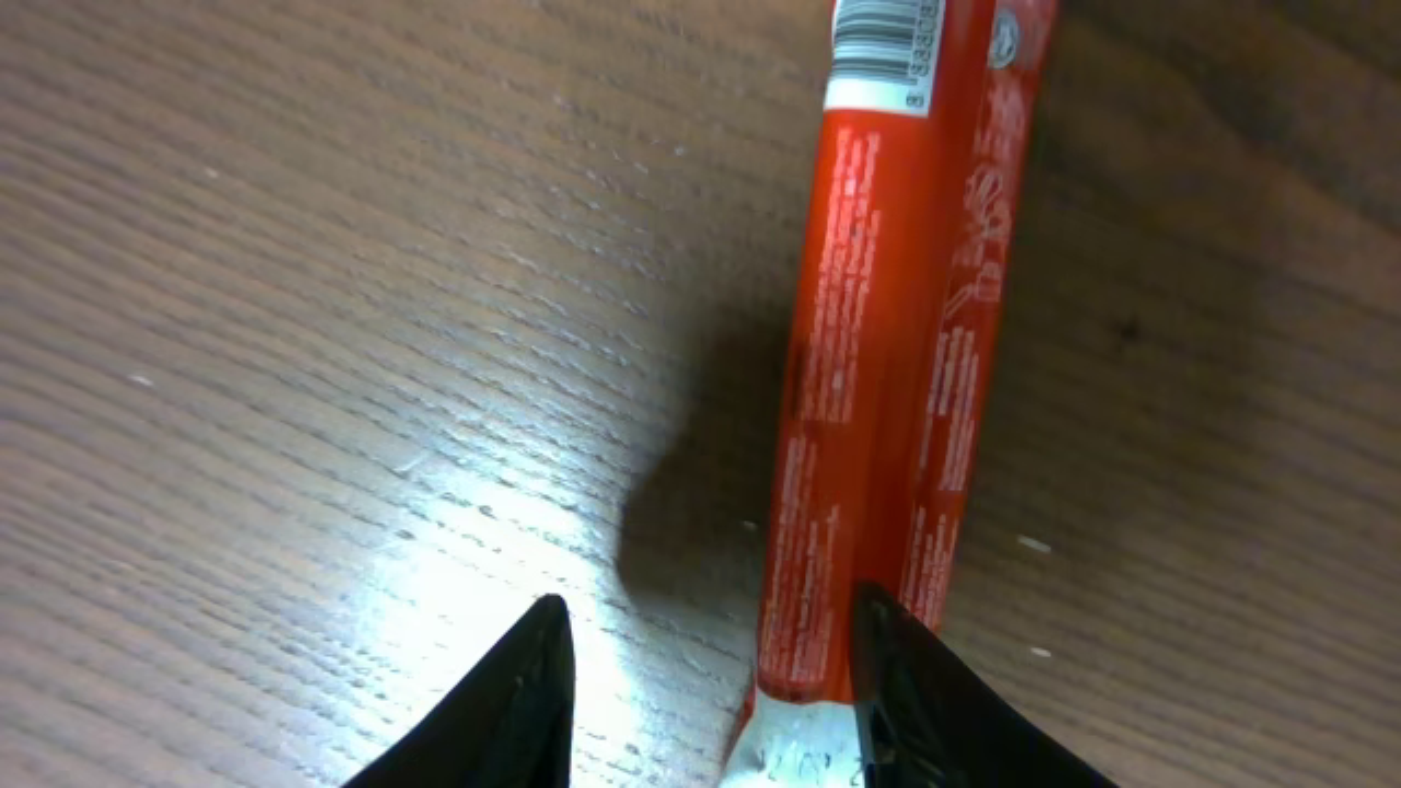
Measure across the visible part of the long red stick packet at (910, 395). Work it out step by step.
Real size: about 2.9 cm
Opposite edges: (787, 378), (982, 406)
Size in pixels = sqrt((982 - 787)^2 + (406 - 378)^2) = 197 px
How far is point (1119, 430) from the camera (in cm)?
10.8
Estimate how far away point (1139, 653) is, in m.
0.112
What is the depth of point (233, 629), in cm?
11.9
